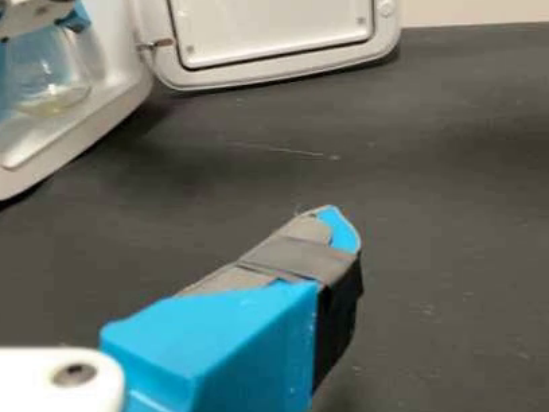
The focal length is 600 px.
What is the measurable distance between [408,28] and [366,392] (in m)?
0.58

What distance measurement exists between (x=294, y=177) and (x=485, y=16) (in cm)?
41.0

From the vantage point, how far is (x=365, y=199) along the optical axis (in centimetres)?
41.3

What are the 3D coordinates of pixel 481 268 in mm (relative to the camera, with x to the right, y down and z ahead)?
(111, 33, 338)

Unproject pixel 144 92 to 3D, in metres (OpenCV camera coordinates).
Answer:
(-0.139, -0.122, 0.631)

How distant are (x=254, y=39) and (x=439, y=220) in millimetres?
329

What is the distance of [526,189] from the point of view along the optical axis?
40.2 centimetres

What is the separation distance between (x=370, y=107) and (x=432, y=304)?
0.902 ft

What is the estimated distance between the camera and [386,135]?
0.49m

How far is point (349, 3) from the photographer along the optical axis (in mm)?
620

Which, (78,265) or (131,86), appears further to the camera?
(131,86)

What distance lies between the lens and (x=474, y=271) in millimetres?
336

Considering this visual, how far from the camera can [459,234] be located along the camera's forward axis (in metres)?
0.37

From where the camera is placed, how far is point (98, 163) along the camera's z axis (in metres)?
0.52

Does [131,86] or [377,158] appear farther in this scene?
[131,86]

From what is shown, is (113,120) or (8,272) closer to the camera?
(8,272)

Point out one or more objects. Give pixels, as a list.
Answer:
- clear round-bottomed glass flask [49, 67]

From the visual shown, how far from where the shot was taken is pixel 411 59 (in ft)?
2.14
